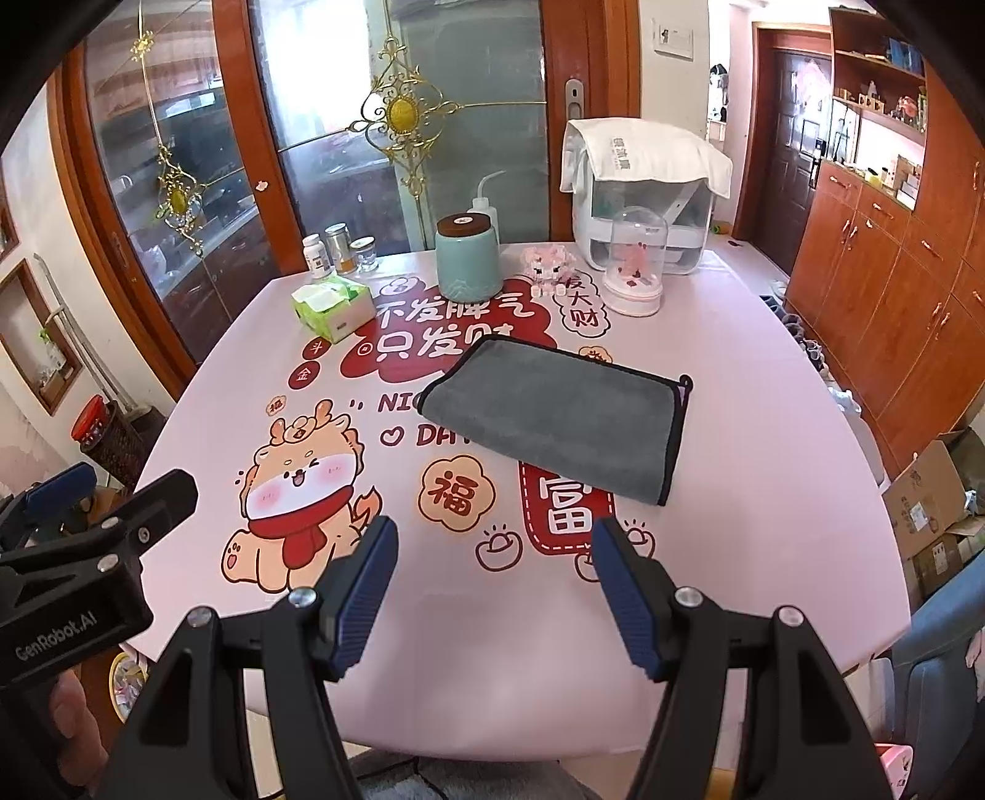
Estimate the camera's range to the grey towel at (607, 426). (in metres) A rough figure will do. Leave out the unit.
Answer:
0.42
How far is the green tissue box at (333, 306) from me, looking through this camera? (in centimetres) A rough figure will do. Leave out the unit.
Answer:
55
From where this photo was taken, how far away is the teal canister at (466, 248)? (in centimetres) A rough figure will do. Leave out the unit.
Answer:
54
